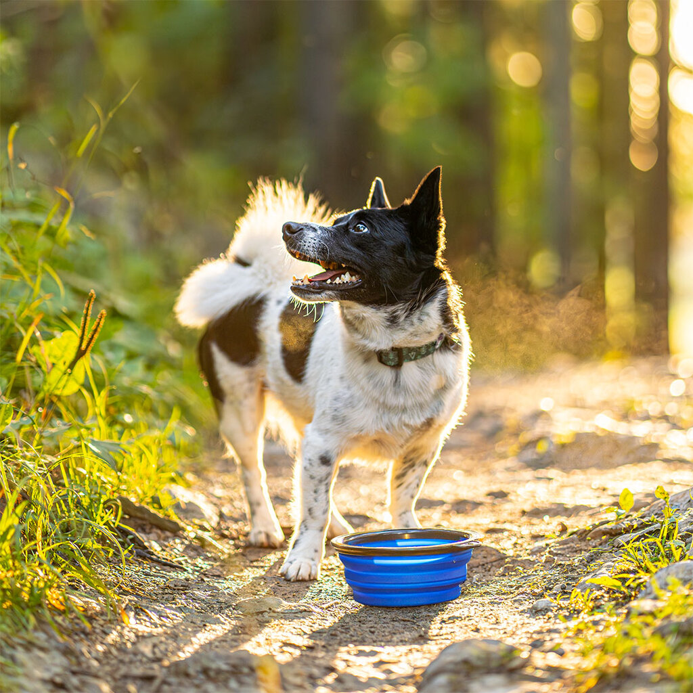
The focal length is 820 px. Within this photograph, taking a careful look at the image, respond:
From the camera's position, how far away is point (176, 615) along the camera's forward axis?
2.90 m

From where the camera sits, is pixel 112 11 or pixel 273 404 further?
pixel 112 11

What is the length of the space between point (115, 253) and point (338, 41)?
7.25 meters

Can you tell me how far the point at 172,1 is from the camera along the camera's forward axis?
16766 mm

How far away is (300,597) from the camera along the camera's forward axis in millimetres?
3355

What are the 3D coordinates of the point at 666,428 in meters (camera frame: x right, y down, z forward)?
(2.46, 0.63, 6.27)

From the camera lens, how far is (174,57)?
18.1 m

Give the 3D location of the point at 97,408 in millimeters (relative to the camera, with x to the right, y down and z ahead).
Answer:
(-1186, 294, 3889)

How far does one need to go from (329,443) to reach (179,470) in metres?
1.55

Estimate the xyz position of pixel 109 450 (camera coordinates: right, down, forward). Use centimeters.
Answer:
(-100, 44, 346)

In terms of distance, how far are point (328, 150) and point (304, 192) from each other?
782 millimetres

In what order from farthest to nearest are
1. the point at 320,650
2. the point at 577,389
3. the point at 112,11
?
1. the point at 112,11
2. the point at 577,389
3. the point at 320,650

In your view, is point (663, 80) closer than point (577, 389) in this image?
No

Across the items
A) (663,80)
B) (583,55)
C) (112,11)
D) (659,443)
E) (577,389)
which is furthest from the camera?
(583,55)

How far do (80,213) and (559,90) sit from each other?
1010cm

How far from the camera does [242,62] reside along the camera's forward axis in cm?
1759

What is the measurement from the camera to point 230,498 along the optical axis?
5.04m

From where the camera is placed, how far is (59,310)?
4895mm

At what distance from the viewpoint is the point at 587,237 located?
23.1m

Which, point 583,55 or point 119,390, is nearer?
point 119,390

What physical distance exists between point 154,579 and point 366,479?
2758 millimetres

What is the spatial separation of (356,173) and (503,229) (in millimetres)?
10878

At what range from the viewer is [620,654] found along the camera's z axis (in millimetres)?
2162
